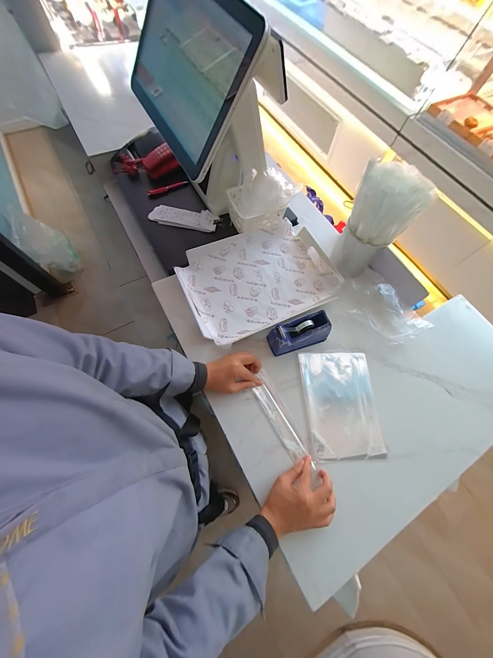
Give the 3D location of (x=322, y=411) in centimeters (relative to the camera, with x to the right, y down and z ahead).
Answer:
(16.8, 18.1, 51.5)

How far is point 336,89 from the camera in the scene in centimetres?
164.0

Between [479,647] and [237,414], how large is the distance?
152.2cm

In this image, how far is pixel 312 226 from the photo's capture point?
71.6 centimetres

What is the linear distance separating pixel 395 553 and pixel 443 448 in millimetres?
1263

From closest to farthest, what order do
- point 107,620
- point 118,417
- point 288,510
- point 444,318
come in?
point 107,620
point 118,417
point 288,510
point 444,318

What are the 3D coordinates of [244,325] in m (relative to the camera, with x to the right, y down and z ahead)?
(-0.005, -0.008, 0.573)

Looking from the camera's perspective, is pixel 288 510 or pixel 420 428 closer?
pixel 288 510

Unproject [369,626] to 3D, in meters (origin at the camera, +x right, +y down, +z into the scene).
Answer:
(0.549, 1.322, 1.041)

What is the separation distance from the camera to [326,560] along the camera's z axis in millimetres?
416

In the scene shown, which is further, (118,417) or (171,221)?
(171,221)

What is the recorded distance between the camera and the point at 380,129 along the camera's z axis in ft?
5.742

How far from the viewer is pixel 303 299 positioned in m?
0.613

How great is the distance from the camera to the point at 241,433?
19.15 inches

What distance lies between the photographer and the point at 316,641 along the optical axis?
100.2 centimetres

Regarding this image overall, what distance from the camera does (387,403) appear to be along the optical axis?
21.37 inches

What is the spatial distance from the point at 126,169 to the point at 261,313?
2.063 ft

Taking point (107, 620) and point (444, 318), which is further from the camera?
point (444, 318)

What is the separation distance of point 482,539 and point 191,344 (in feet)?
5.910

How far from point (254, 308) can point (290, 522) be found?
0.434 m

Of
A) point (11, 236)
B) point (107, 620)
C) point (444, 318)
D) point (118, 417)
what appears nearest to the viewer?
point (107, 620)

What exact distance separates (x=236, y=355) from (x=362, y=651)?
143.7 cm

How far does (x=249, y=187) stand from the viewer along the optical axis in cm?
62.1
